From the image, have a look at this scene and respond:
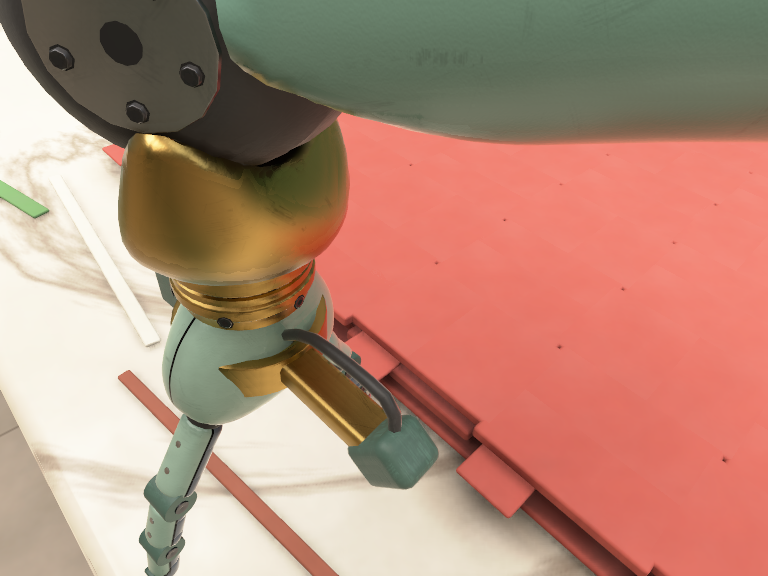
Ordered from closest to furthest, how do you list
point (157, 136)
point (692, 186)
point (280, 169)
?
1. point (157, 136)
2. point (280, 169)
3. point (692, 186)

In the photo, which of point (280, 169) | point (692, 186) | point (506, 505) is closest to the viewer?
point (280, 169)

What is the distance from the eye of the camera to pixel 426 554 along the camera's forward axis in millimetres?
262

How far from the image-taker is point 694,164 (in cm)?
48.8

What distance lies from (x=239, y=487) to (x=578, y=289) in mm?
235

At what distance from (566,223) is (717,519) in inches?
8.69

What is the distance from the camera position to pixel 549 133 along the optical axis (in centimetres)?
9.0

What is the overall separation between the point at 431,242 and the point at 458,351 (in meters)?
0.10

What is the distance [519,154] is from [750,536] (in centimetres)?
32.7

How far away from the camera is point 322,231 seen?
11.9 centimetres

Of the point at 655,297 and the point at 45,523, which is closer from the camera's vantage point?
the point at 655,297

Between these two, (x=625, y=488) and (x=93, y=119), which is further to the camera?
(x=625, y=488)

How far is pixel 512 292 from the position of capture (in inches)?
13.98

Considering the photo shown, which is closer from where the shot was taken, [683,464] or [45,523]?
[683,464]

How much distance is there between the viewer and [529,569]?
260mm

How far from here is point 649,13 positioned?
71mm

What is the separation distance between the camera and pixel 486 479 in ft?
0.88

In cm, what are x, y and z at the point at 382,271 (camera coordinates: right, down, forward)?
(-0.1, -1.1, 36.2)

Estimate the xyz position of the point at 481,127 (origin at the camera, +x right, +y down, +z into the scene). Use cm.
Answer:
(1.5, -2.5, 8.8)

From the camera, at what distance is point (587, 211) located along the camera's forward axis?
0.43 meters

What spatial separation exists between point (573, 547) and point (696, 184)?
33.6 cm

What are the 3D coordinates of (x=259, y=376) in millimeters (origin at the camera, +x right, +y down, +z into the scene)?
(-33, 23, 148)

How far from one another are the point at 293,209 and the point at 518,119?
0.150 feet
